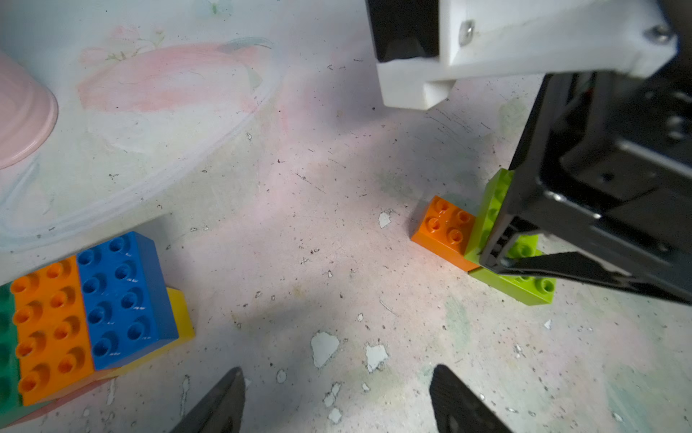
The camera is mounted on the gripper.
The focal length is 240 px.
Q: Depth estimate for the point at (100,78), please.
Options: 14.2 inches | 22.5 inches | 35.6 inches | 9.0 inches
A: 9.0 inches
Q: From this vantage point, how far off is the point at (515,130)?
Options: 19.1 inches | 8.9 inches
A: 8.9 inches
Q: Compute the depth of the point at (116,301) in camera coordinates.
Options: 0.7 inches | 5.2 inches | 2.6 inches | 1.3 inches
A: 5.2 inches
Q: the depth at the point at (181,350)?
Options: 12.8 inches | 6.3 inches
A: 6.3 inches
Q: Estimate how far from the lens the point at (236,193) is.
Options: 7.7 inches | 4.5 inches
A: 7.7 inches
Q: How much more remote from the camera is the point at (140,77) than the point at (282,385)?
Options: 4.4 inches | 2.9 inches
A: 2.9 inches
